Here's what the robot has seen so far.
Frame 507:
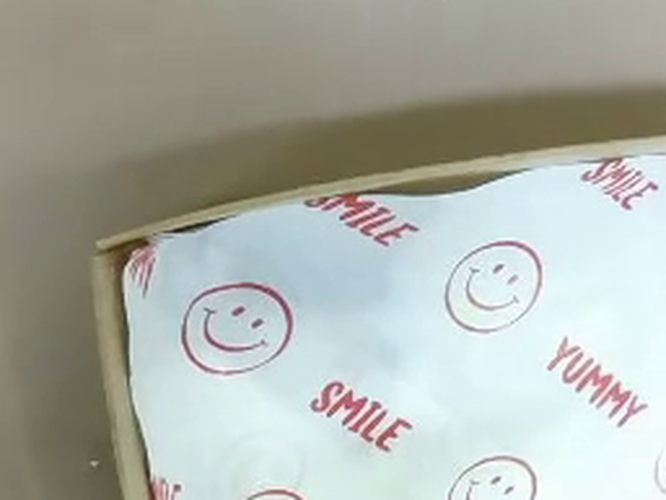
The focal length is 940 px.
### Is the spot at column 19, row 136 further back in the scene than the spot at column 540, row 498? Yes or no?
no

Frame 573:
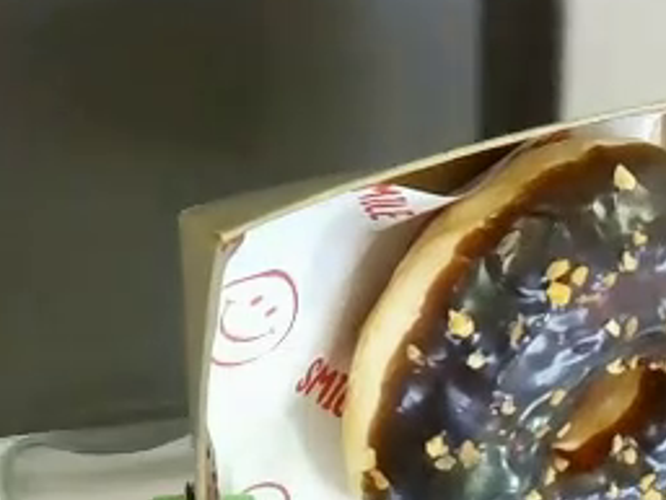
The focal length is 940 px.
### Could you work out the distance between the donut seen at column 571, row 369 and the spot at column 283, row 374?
4.8 cm

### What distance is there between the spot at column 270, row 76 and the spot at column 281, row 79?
0.3 cm

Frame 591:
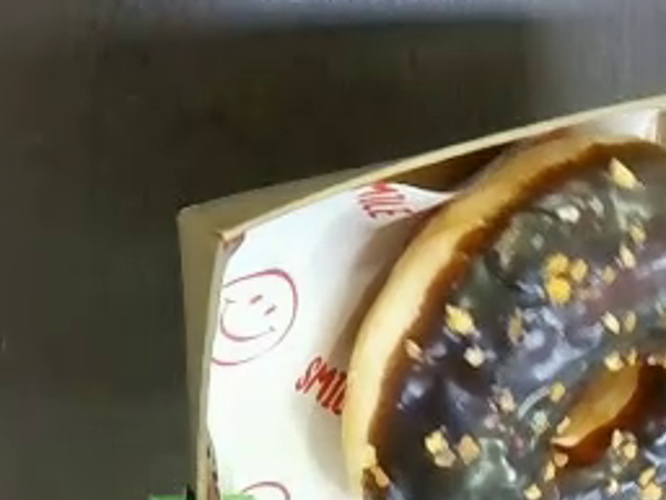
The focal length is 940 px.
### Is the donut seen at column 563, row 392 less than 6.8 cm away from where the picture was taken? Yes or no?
no

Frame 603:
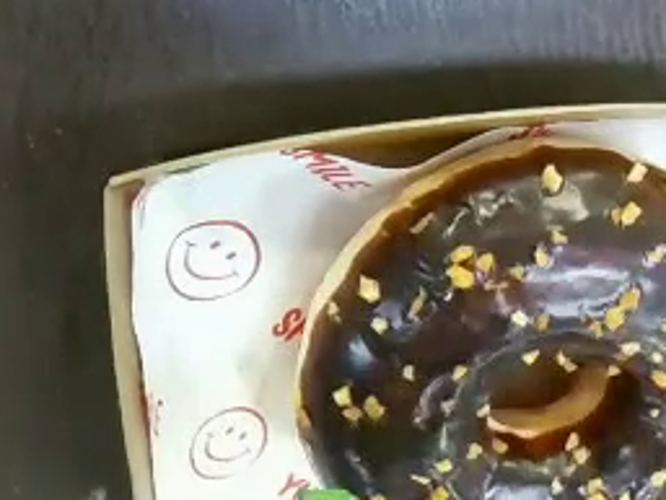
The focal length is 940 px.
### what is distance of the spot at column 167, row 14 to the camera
16.6 cm

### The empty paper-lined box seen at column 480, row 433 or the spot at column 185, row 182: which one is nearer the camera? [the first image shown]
the spot at column 185, row 182

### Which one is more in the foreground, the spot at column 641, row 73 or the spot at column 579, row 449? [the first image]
the spot at column 641, row 73

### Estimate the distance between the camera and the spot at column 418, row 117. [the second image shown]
29.6 cm

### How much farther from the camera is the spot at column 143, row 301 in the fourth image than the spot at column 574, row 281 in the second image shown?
3.2 cm

